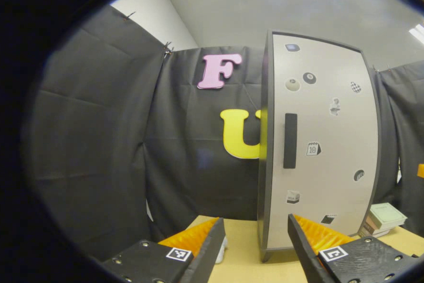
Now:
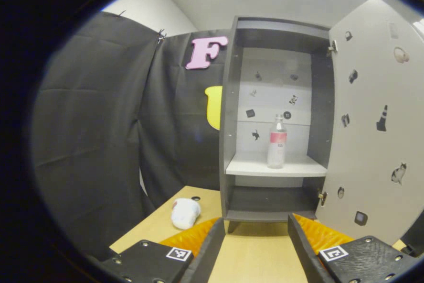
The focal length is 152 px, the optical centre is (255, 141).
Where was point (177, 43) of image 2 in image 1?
[186, 59]
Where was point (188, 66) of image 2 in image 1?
[200, 85]
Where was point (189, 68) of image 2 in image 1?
[201, 87]
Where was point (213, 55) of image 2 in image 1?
[227, 74]
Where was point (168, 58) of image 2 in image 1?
[176, 74]
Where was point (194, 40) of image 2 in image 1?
[205, 57]
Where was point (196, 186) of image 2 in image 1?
[211, 216]
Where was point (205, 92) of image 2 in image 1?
[221, 116]
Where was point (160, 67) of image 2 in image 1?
[168, 85]
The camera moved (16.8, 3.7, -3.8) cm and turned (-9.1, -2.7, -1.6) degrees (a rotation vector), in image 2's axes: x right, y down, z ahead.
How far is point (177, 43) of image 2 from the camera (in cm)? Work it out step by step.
Same point in image 1: (186, 59)
Lens distortion: too large to triangulate
Estimated depth ≈ 88.8 cm
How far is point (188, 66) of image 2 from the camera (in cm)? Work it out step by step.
Same point in image 1: (200, 85)
Lens distortion: too large to triangulate
Estimated depth ≈ 92.0 cm
